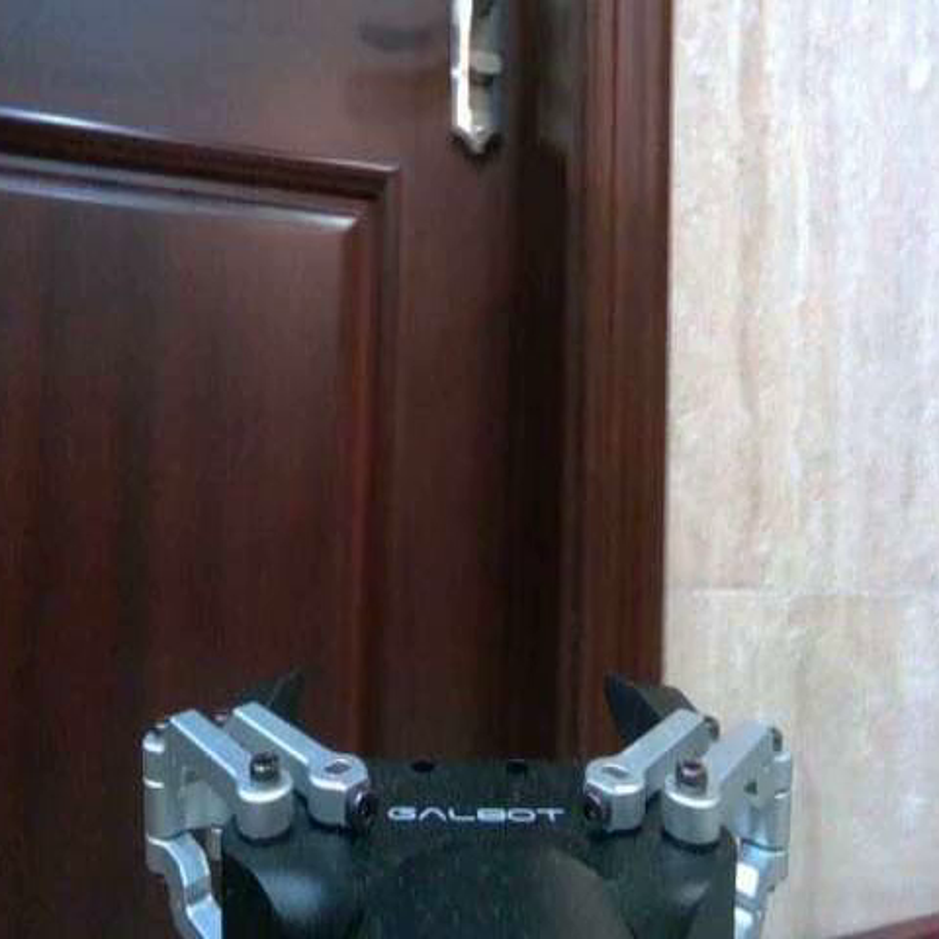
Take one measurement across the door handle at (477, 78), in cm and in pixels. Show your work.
Physical span: about 4.3 cm
Endpoints: (450, 78), (499, 78)
Span in the image = 499 - 450 = 49 px
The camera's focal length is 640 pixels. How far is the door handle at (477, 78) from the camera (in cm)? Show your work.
Distance = focal length * physical span / span in the image = 640 * 4.3 / 49 = 56.2 cm
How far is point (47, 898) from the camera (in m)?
0.507
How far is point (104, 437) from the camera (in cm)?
51.3
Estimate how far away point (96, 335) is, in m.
0.512
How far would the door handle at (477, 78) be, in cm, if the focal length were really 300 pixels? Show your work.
Distance = focal length * physical span / span in the image = 300 * 4.3 / 49 = 26.3 cm
